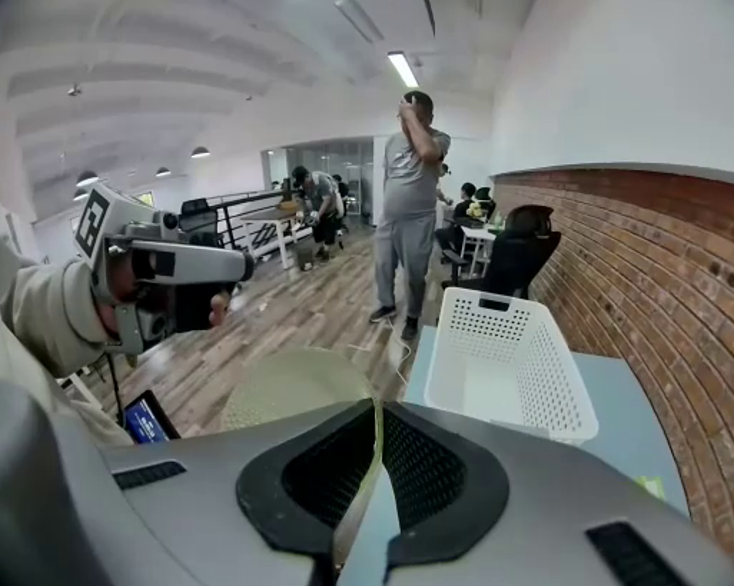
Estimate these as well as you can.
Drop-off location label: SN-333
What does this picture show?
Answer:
It shows a wide-angle view past a pair of gripper jaws into a workspace with a white perforated basket on a table and several people in the room.
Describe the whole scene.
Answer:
The gripper's dark jaws fill the bottom of the view, with a white plastic basket on a light blue tabletop to the right and a hand holding another device on the left. A person in grey stands on the wood-look floor with a hand raised to their face, while others are busy further back. The room has white walls, a brick section on the right and lights overhead.
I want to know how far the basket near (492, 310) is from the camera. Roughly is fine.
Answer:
approx. 0.5 meters
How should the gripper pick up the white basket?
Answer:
Grip it gently by the rim and lift it slowly so it stays level.
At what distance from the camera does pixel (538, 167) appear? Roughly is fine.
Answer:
approx. 1.2 meters
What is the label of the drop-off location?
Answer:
SN-333
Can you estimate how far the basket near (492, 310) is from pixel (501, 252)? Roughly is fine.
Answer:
approx. 0.7 meters
